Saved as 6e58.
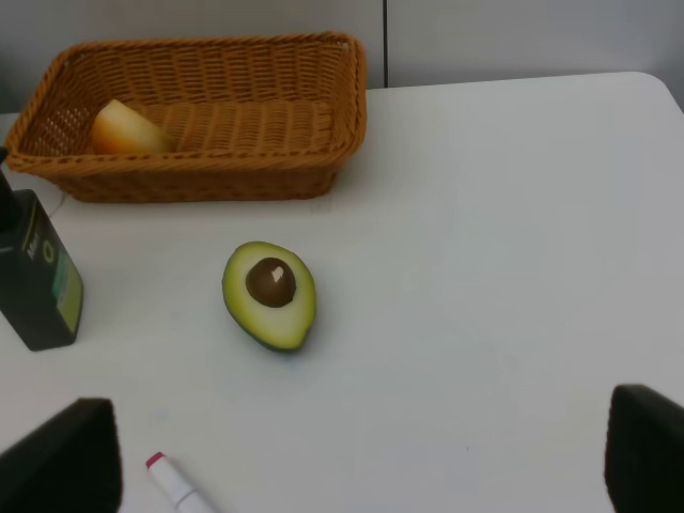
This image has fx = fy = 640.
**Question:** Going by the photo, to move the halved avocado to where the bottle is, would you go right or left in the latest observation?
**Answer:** left

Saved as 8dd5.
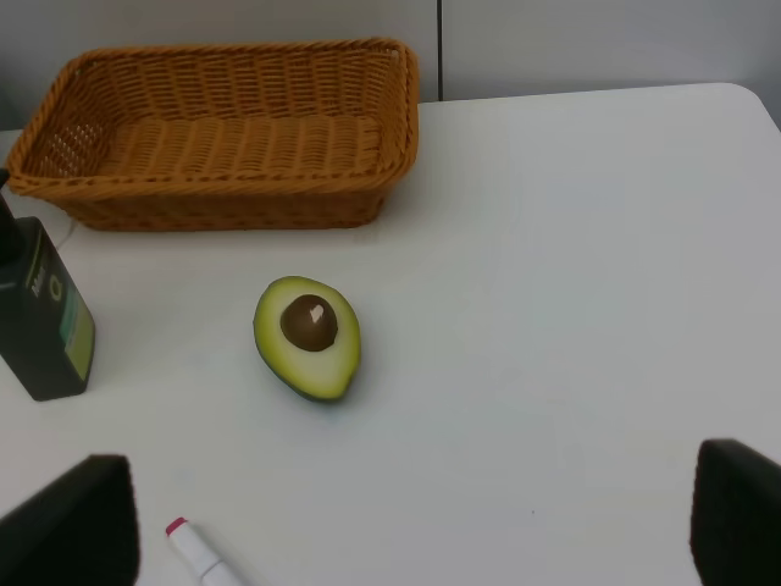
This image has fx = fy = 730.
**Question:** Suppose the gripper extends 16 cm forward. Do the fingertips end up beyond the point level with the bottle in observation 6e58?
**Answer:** no

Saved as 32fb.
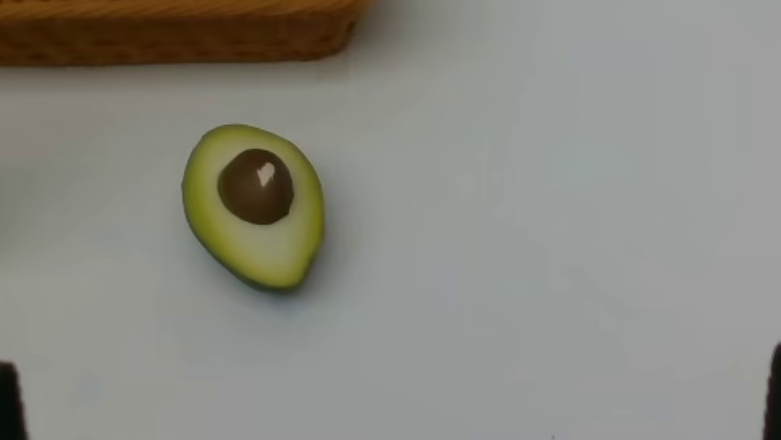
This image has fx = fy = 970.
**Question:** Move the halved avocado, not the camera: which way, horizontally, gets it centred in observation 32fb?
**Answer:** right

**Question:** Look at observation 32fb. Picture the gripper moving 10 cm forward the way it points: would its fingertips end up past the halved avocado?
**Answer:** no

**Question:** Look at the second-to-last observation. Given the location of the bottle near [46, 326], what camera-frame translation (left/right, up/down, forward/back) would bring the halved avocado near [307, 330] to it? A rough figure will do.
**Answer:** 15 cm left, 0 cm up and 2 cm back

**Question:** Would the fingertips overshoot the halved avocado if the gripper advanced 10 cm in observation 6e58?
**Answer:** no

